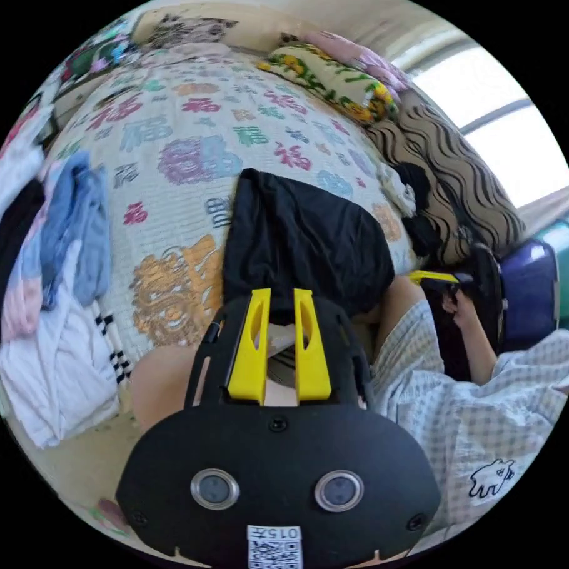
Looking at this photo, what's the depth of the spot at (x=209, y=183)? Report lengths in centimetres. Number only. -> 33.4
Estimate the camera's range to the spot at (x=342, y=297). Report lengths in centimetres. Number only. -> 44.4
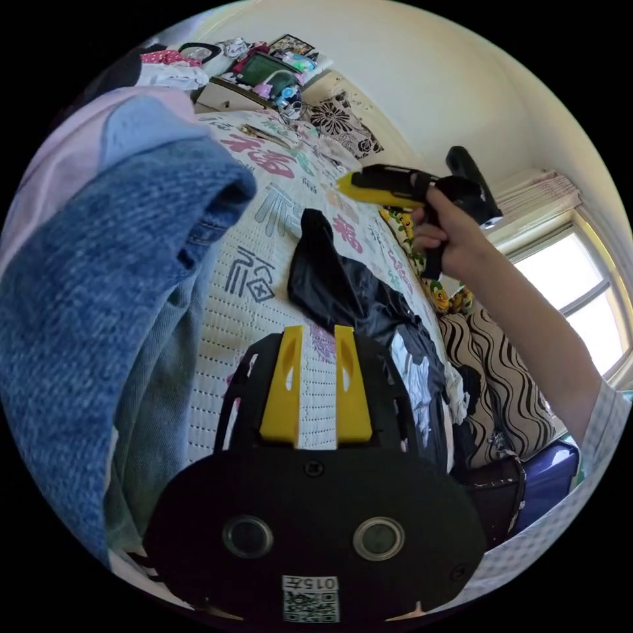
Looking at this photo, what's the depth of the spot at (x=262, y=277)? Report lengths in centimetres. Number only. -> 22.4
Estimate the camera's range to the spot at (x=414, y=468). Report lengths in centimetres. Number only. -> 4.3
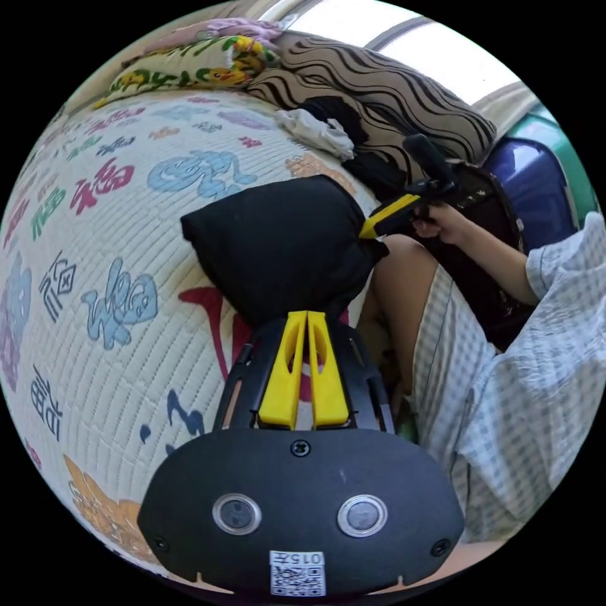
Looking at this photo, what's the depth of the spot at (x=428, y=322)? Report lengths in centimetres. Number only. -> 31.3
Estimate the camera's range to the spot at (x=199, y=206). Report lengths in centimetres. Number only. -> 20.3
